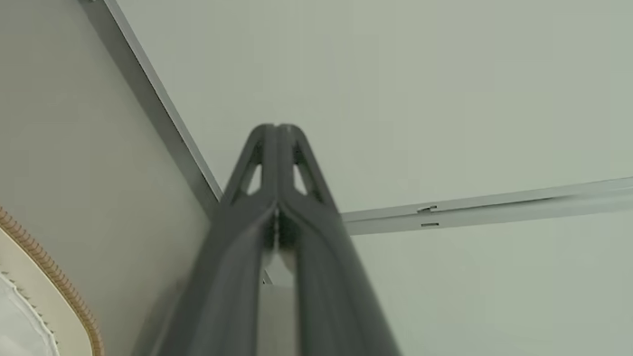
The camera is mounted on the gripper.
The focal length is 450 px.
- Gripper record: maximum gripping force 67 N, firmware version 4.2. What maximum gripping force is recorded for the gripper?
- The recorded maximum gripping force is 67 N.
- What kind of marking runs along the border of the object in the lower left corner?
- A tan, ridged trim that looks like braiding or stitching runs along its border.
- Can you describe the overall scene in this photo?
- A dark grey two-fingered gripper reaches into the view from the bottom, out of focus. Behind it are large, plain pale panels separated by a light-coloured strip, with a greyer surface on the left. Part of a cream object with a tan trim shows in the lower left corner.
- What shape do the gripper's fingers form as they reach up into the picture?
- They form a narrow, tapering shape like a tall triangle with a blunt tip.
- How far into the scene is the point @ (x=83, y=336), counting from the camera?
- 17.8in
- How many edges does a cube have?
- A cube has 12 edges.
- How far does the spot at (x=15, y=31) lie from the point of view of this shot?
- 21.1in
